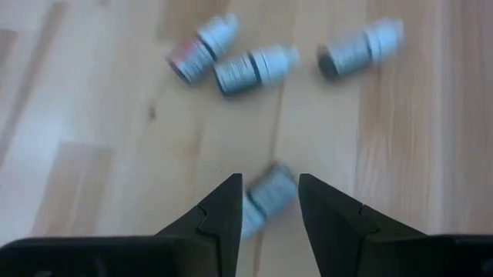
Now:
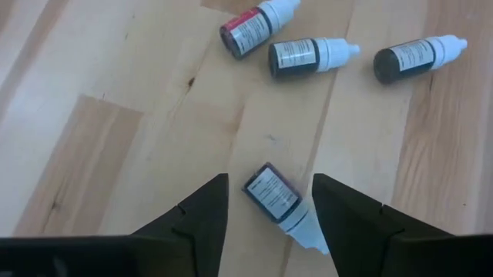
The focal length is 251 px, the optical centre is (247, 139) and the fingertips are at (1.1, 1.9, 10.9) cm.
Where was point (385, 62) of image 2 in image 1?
[327, 62]
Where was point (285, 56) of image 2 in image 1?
[226, 78]
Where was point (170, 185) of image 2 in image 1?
[144, 212]
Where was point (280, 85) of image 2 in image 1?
[232, 102]
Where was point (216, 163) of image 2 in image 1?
[182, 186]
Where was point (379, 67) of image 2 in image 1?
[322, 67]
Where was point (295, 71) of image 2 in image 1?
[241, 89]
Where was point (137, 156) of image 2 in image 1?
[113, 190]
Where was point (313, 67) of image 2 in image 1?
[256, 83]
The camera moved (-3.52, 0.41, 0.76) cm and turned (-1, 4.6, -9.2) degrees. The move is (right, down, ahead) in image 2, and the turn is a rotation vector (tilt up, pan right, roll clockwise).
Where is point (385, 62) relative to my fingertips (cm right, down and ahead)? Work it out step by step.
Match in image 1: (327, 62)
Lens distortion: small
With the camera's turn undone = (327, 62) rotated by (1, -4.6, 9.2) degrees = (317, 71)
Parallax in x = 317 − 385 = -68 px
Pixels from centre = 317 − 247 = 70 px
Depth = (focal length × move right − pixels from centre × move ahead) ÷ parallax = (251 × (-3.52) − 70 × 0.76) ÷ (-68) = (-883.52 − 53.2) ÷ (-68) = -936.72 ÷ (-68) = 13.8 cm
Right of the camera = (x − centre x) × depth ÷ focal length = (385 − 247) × 13.8 ÷ 251 = 7.6 cm
Down from the camera = (y − centre y) × depth ÷ focal length = (62 − 139) × 13.8 ÷ 251 = -4.2 cm
Offset = (right, down, depth) − fingertips = (7.6, -4.2, 13.8) − (1.1, 1.9, 10.9) = (6.5, -6.1, 2.9) cm
If I closed now, would that point be between the fingertips? no
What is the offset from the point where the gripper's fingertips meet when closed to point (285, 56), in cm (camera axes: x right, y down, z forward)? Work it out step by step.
Match in image 1: (226, 78)
Lens distortion: small
With the camera's turn undone = (226, 78) rotated by (1, -4.6, 9.2) degrees = (216, 69)
Parallax in x = 216 − 285 = -69 px
Pixels from centre = 216 − 247 = -31 px
Depth = (focal length × move right − pixels from centre × move ahead) ÷ parallax = (251 × (-3.52) − (-31) × 0.76) ÷ (-69) = (-883.52 − (-23.56)) ÷ (-69) = -859.96 ÷ (-69) = 12.5 cm
Right of the camera = (x − centre x) × depth ÷ focal length = (285 − 247) × 12.5 ÷ 251 = 1.9 cm
Down from the camera = (y − centre y) × depth ÷ focal length = (56 − 139) × 12.5 ÷ 251 = -4.1 cm
Offset = (right, down, depth) − fingertips = (1.9, -4.1, 12.5) − (1.1, 1.9, 10.9) = (0.8, -6.0, 1.6) cm
If I closed now, would that point be between the fingertips? no
